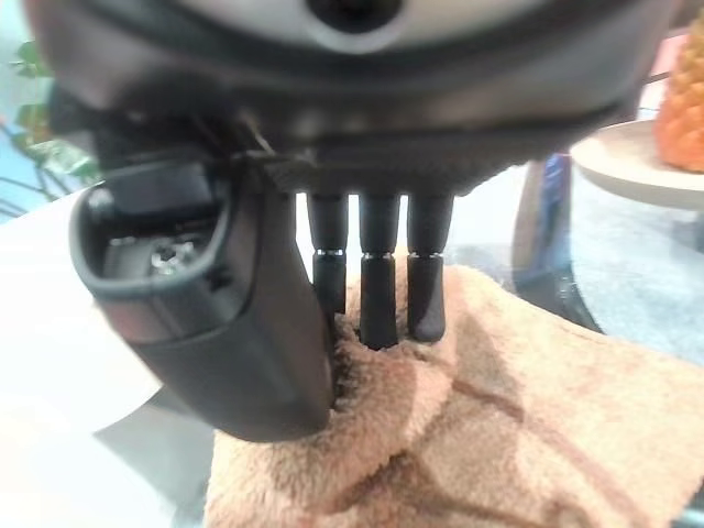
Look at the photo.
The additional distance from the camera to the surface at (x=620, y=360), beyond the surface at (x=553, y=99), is 70 mm.
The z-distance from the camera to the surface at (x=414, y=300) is 123 mm.
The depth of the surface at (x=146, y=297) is 47 mm.
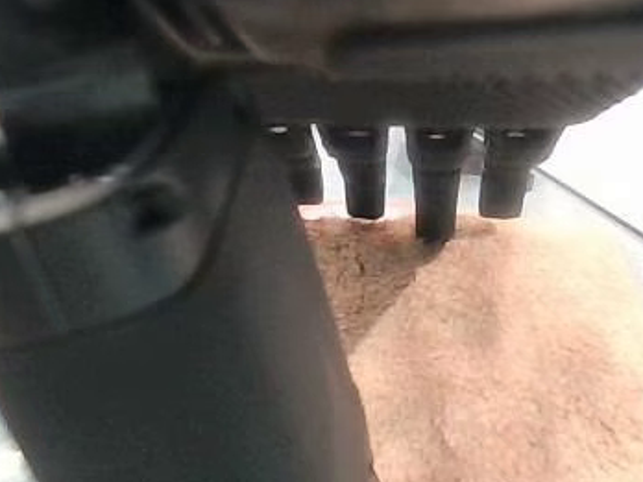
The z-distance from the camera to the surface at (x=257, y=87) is 69 mm.
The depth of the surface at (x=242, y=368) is 57 mm.
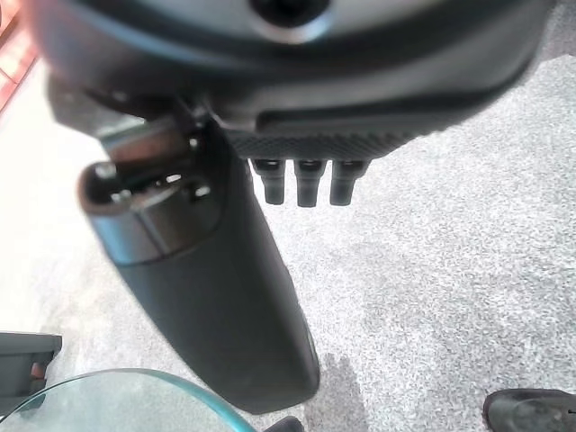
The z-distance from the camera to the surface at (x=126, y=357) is 734 mm.
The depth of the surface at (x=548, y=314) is 363 mm.
